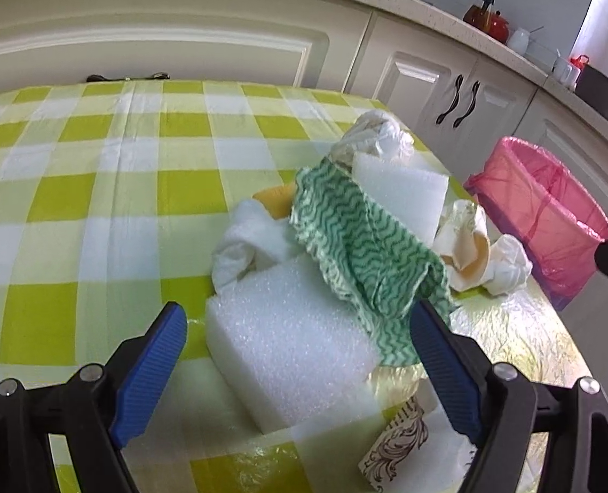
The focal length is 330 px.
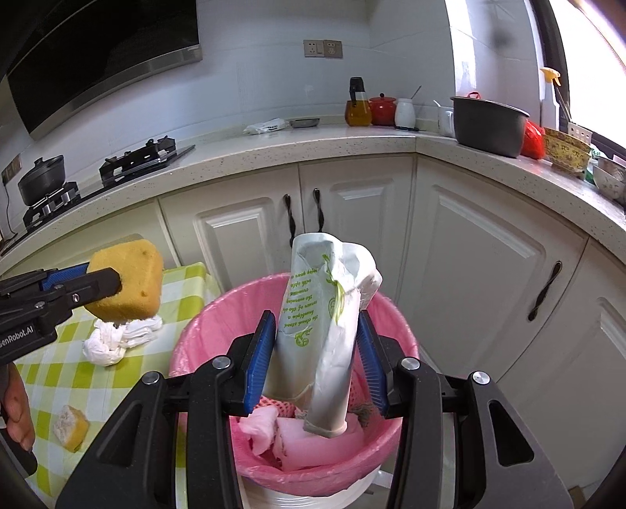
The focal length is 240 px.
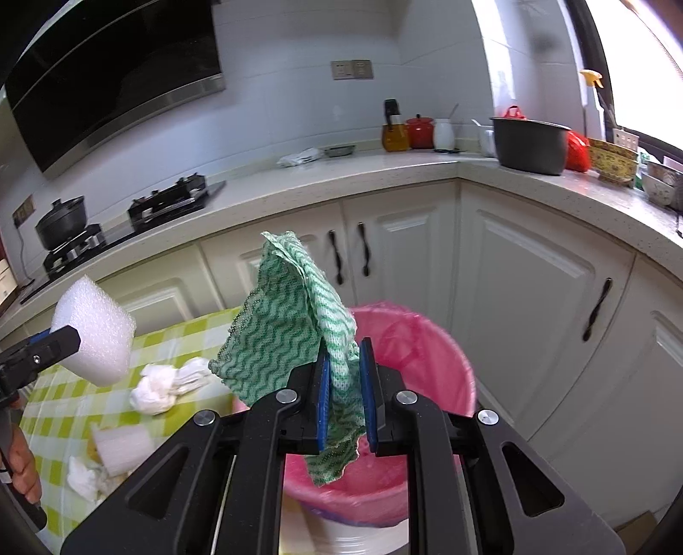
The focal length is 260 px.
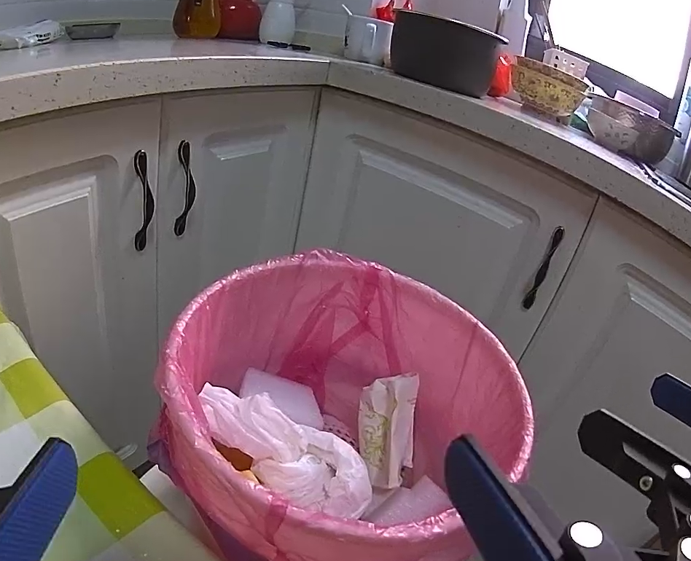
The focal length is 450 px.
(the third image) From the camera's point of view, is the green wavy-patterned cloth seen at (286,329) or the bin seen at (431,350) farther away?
the bin
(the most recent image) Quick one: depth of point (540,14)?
roughly 37.0 inches
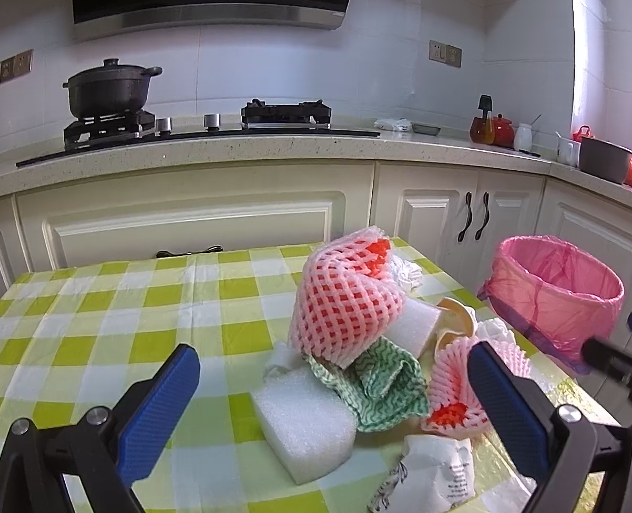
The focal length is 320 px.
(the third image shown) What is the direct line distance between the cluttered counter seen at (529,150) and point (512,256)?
roughly 9.0 inches
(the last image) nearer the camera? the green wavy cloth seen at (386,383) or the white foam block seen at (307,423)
the white foam block
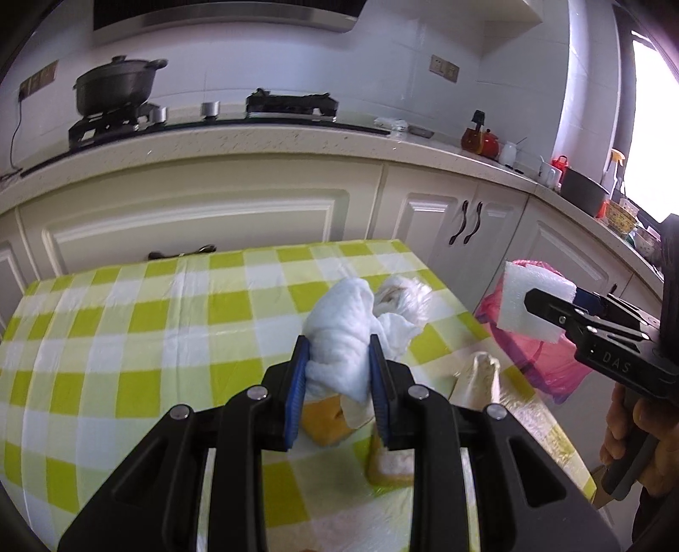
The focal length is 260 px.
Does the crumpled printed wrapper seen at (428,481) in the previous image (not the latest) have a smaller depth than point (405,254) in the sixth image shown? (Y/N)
Y
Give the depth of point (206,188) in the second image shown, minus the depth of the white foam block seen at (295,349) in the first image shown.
11.8 inches
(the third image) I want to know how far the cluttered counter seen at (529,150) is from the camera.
roughly 13.9 inches
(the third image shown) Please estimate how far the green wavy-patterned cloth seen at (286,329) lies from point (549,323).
roughly 20.6 inches
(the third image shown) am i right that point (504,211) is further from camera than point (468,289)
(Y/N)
N
